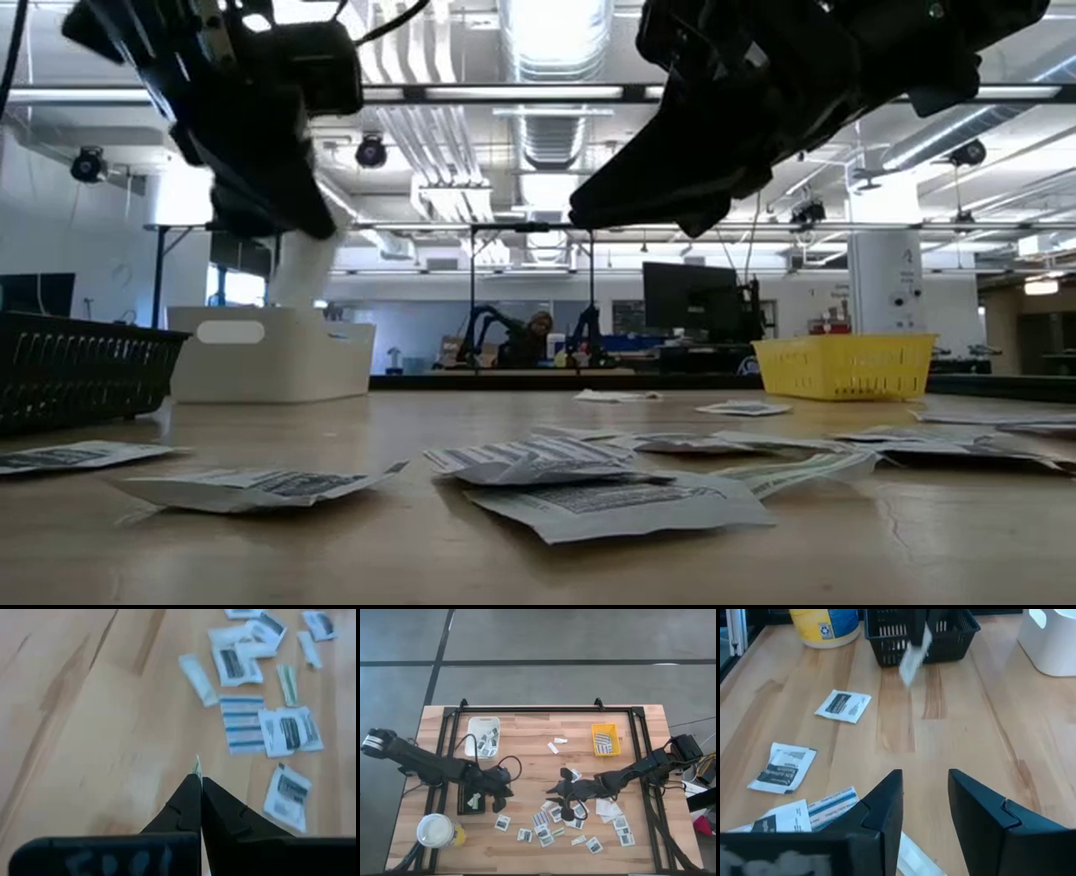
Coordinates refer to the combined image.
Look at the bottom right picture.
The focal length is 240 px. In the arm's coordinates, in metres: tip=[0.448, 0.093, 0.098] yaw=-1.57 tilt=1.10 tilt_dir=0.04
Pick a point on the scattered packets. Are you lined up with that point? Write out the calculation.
Scattered packets: pixel (783, 766)
Going straight down, the gripper lands at: (933, 856)
Error right in the picture ~ -0.146 m
Error up in the picture ~ 0.086 m
Picture right, in the arm's axes = (cos(yaw), sin(yaw)) = (cos(-1.57), sin(-1.57)) = (0.001, -1.000)
Picture up, in the arm's axes = (-sin(yaw), cos(yaw)) = (1.000, 0.001)
Move = error right * picture right + error up * picture up = -0.146 * (0.001, -1.000) + 0.086 * (1.000, 0.001) = (0.086, 0.146) m
Goal = tip + move = (0.448, 0.093) + (0.086, 0.146) = (0.534, 0.239) m
Distance to move = sqrt(0.086**2 + 0.146**2) = 0.169 m
Lined up (within 0.02 m)? 0.169 >= 0.02, so no
